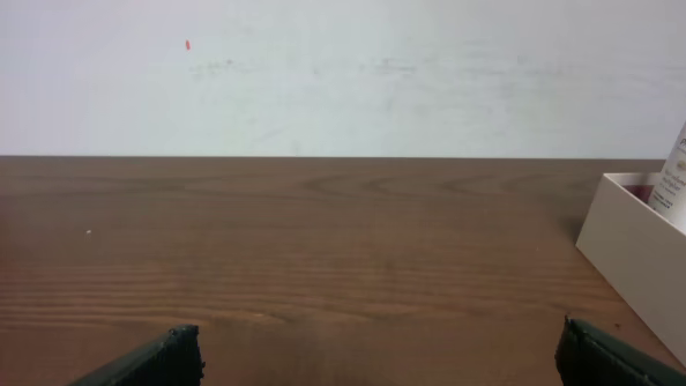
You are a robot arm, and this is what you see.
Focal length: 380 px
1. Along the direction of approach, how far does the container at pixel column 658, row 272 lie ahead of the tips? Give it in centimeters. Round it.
~19 centimeters
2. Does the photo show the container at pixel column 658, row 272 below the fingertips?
nope
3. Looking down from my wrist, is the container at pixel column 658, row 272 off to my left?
nope
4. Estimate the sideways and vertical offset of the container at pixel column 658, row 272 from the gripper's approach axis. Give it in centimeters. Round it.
right by 24 centimeters, then down by 11 centimeters
